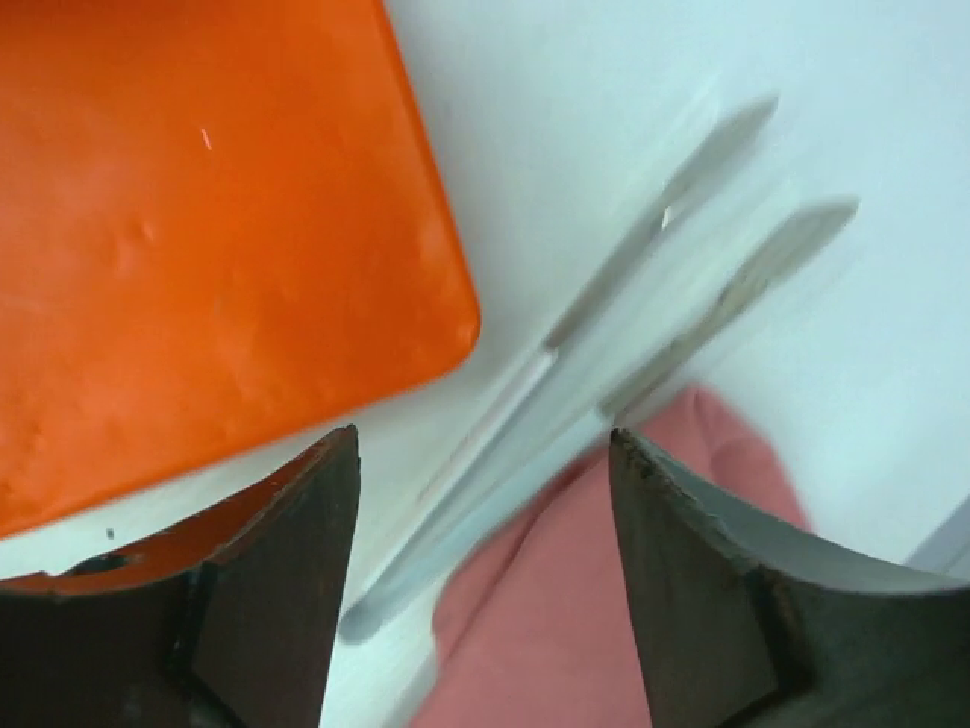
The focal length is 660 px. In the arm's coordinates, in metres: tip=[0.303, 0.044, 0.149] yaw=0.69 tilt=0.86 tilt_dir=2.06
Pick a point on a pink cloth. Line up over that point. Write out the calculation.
Pink cloth: at (538, 663)
Going straight down, the gripper lands at: (411, 388)
Error right in the picture ~ 0.049 m
Error up in the picture ~ -0.115 m
Picture right, in the arm's axes = (cos(yaw), sin(yaw)) = (cos(0.69), sin(0.69)) = (0.771, 0.637)
Picture up, in the arm's axes = (-sin(yaw), cos(yaw)) = (-0.637, 0.771)
Move = error right * picture right + error up * picture up = 0.049 * (0.771, 0.637) + (-0.115) * (-0.637, 0.771) = (0.111, -0.057) m
Goal = tip + move = (0.303, 0.044) + (0.111, -0.057) = (0.414, -0.013) m
Distance to move = sqrt(0.111**2 + (-0.057)**2) = 0.125 m
Already lined up (within 0.02 m)? 0.125 >= 0.02, so no
